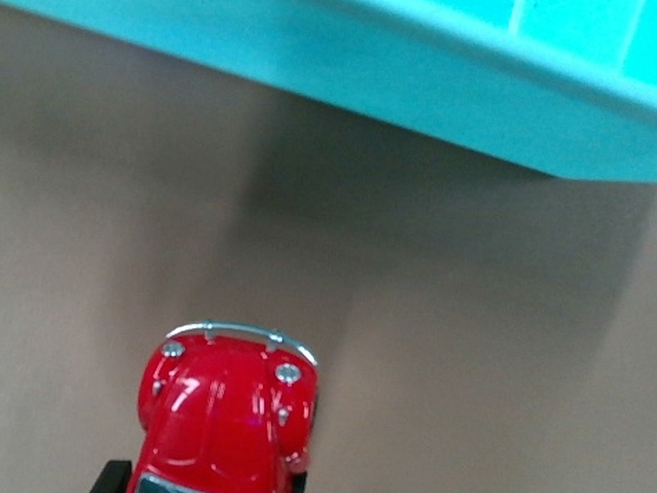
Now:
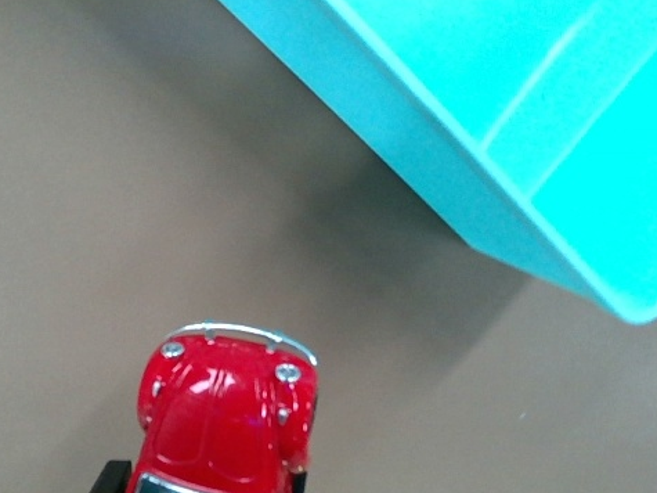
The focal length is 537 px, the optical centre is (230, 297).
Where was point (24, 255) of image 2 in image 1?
[10, 445]
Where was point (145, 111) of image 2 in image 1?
[77, 212]
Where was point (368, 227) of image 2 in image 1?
[418, 225]
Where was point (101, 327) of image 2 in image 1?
hidden
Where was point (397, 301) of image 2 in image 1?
[495, 297]
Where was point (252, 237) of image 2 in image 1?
[276, 303]
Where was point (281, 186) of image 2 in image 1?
[285, 225]
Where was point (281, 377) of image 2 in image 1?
moved
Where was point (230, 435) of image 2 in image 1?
moved
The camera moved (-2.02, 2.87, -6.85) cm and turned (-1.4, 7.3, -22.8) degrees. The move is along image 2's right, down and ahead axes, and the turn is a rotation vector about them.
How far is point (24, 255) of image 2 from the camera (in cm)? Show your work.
Match in image 1: (10, 445)
Lens distortion: small
Without the rotation = (10, 445) rotated by (1.4, -7.3, 22.8) degrees = (-113, 324)
Shift in x = -113 - 24 = -137 px
Pixels from centre = -113 - 230 = -343 px
Depth = (focal length * move right - pixels from centre * move ahead) / shift = (537 * (-2.02) - (-343) * (-6.85)) / (-137) = (-1084.74 - 2349.55) / (-137) = -3434.29 / (-137) = 25.1 cm
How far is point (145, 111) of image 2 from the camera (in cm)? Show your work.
Match in image 1: (77, 212)
Lens distortion: small
Without the rotation = (77, 212) rotated by (1.4, -7.3, 22.8) degrees = (51, 126)
Shift in x = 51 - 145 = -94 px
Pixels from centre = 51 - 230 = -179 px
Depth = (focal length * move right - pixels from centre * move ahead) / shift = (537 * (-2.02) - (-179) * (-6.85)) / (-94) = (-1084.74 - 1226.15) / (-94) = -2310.89 / (-94) = 24.6 cm
